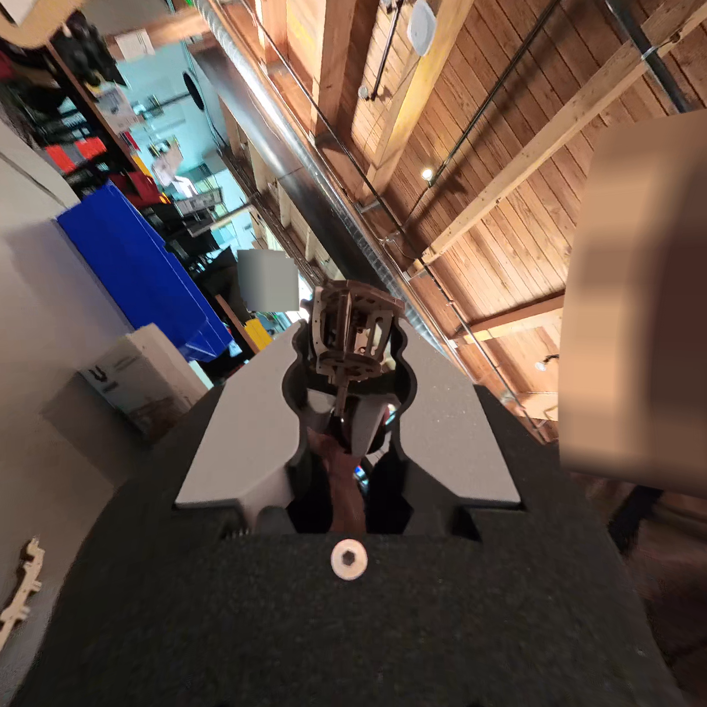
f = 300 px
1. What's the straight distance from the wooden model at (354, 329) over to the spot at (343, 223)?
They're about 4.959 metres apart.
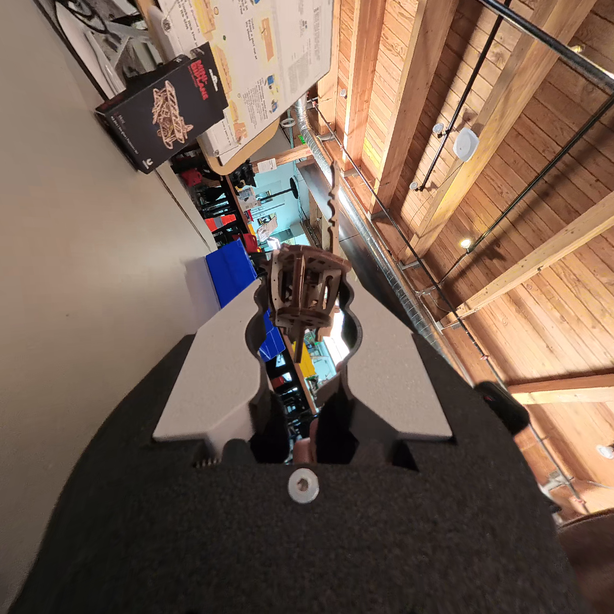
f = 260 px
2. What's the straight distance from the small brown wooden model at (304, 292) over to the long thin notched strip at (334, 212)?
They're about 0.058 metres apart.
